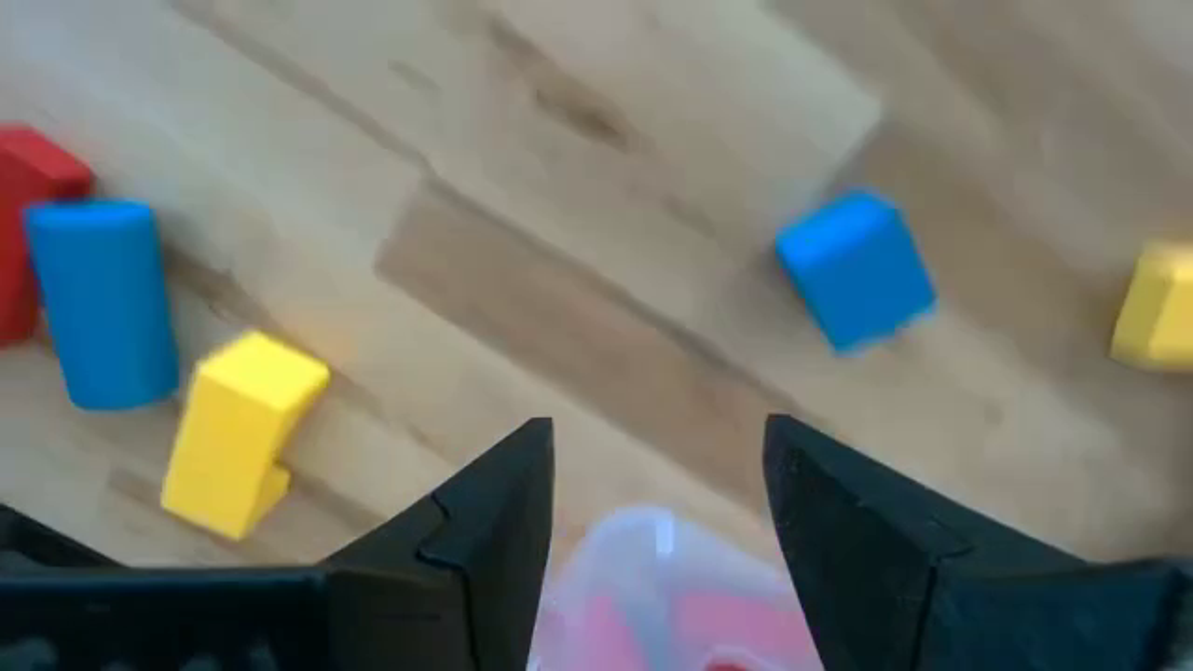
Width across the blue cube, please. (in millimetres) Use a full sentence.
=> For the blue cube, the width is 30 millimetres.
Work out how long the blue cube is. (in millimetres) Use a full sentence.
=> End to end, the blue cube spans about 43 millimetres.
Give me the direct distance from the blue cube @ x=856, y=267 to the yellow block @ x=235, y=429. (in millimetres) Use a full sentence.
=> distance from the blue cube to the yellow block @ x=235, y=429 is roughly 191 millimetres
If you stretched a string from the red block @ x=28, y=187 straight to the blue cylinder @ x=103, y=297, how long would it be (millimetres)? Use a full sentence.
=> The real-world distance between the red block @ x=28, y=187 and the blue cylinder is approximately 40 millimetres.
